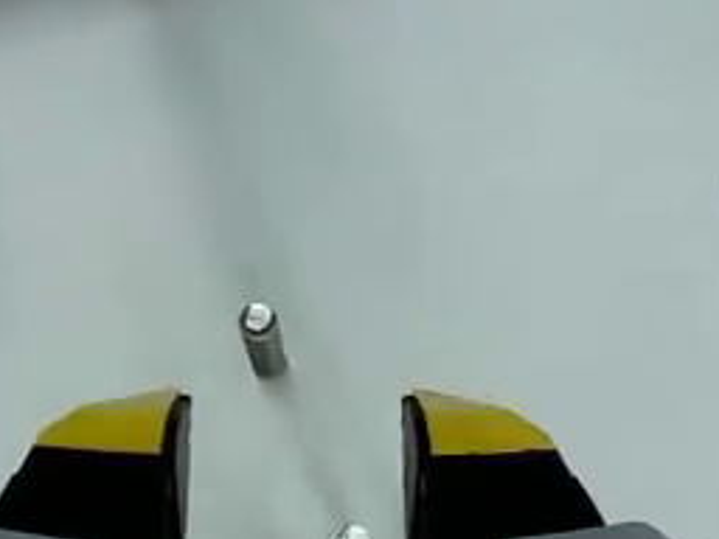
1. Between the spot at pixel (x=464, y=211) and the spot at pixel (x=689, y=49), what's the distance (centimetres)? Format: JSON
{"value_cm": 27.0}
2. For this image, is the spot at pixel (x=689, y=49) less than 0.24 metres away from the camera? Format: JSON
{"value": false}
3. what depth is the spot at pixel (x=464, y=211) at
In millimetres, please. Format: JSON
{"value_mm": 330}
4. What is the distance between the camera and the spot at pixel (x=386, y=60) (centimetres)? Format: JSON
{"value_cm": 38.8}
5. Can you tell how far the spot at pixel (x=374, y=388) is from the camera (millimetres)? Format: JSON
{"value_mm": 280}
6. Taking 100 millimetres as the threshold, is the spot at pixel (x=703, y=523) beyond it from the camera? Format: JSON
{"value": true}
